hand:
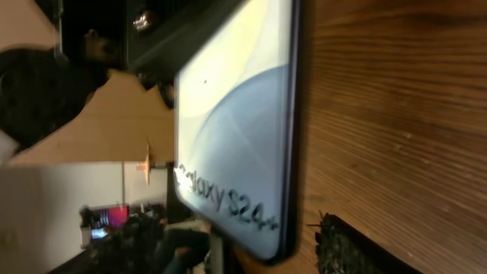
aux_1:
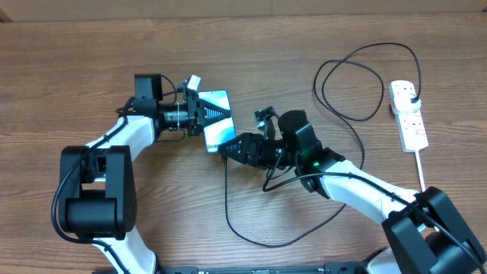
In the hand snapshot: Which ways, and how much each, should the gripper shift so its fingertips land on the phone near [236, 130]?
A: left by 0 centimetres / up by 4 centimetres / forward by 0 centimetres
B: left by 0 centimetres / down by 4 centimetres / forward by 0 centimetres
A
